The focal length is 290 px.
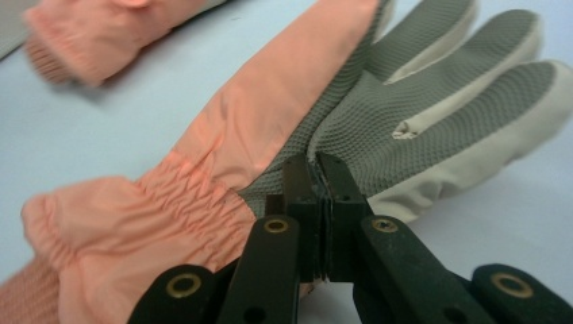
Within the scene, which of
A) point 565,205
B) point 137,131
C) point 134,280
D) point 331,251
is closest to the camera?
point 331,251

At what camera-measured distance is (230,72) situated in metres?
0.189

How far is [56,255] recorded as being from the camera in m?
0.110

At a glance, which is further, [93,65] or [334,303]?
[93,65]

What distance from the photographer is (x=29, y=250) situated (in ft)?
0.491

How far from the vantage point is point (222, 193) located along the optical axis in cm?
13.1

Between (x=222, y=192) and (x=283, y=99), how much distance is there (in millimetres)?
49

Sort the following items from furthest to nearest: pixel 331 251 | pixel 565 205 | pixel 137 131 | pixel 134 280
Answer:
1. pixel 137 131
2. pixel 565 205
3. pixel 134 280
4. pixel 331 251

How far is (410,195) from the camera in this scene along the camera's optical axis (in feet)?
0.314

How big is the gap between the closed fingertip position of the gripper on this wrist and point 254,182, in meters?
0.025

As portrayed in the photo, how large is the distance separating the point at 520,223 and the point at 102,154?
0.217 metres

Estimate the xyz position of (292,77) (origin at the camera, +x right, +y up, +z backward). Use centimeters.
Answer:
(0.3, 3.8, -13.3)

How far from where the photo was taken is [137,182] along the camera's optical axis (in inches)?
5.77

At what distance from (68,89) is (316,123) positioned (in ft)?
0.614

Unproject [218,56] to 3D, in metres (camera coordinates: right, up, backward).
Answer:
(-0.046, 0.071, -0.197)

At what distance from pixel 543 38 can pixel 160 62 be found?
241mm

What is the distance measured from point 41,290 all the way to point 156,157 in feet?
0.255

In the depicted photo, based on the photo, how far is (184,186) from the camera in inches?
5.36

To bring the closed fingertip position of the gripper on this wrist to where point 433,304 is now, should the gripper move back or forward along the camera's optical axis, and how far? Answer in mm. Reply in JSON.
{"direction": "back", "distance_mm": 65}

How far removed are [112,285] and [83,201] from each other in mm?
44

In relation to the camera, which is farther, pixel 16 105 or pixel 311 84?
pixel 16 105

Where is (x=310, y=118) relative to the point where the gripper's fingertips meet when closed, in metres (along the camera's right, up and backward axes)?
(0.001, 0.024, -0.002)

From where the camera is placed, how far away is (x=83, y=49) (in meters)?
0.174

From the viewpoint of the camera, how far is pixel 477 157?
88 millimetres

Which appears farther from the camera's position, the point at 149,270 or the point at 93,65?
the point at 93,65

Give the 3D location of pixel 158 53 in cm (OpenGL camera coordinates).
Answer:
(-9.0, 7.7, -20.6)

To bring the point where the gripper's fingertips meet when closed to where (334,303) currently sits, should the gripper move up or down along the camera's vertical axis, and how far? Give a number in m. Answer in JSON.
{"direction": "down", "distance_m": 0.051}
